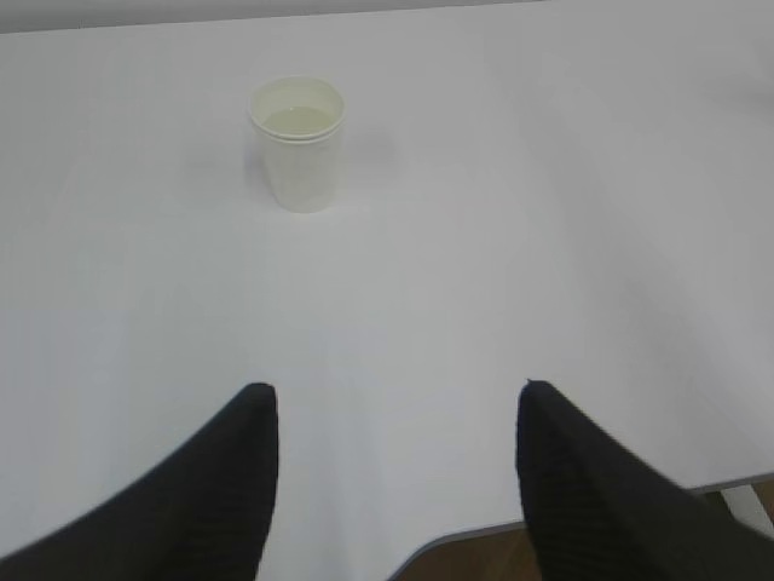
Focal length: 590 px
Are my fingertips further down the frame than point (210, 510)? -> No
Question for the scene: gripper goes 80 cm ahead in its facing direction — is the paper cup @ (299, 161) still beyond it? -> No
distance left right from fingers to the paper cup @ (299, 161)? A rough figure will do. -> Left: 3 in
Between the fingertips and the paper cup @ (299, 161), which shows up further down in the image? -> The fingertips
